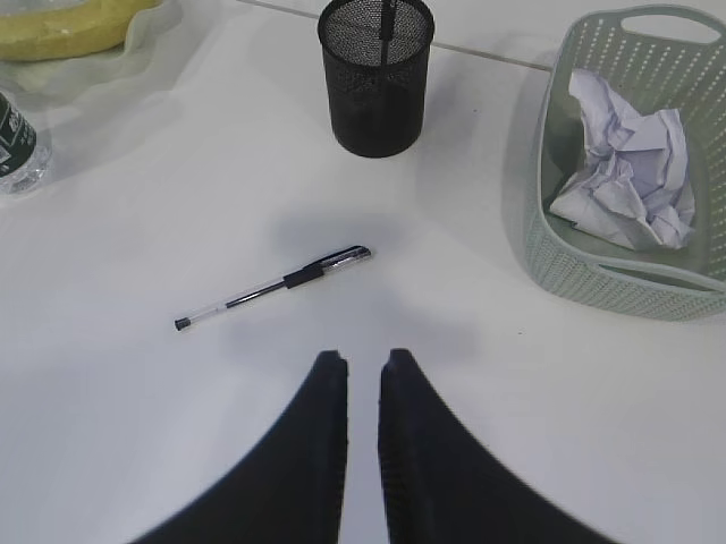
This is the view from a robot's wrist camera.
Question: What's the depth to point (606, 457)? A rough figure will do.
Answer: Around 35 centimetres.

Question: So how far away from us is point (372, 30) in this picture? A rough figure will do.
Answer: Around 42 centimetres.

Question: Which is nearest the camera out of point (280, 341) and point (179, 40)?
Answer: Point (280, 341).

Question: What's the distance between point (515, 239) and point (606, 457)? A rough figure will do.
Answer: Around 16 centimetres.

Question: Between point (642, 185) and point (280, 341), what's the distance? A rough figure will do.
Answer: Around 27 centimetres.

